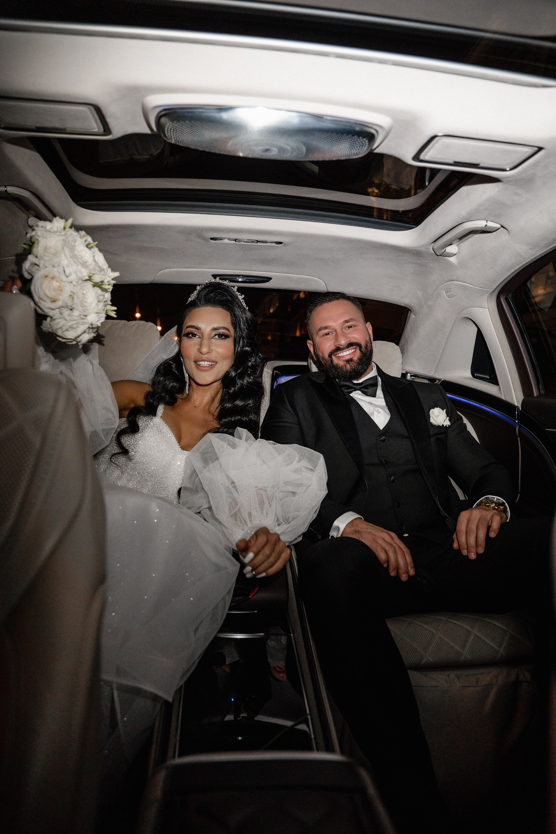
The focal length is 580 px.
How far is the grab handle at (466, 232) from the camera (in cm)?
143.0
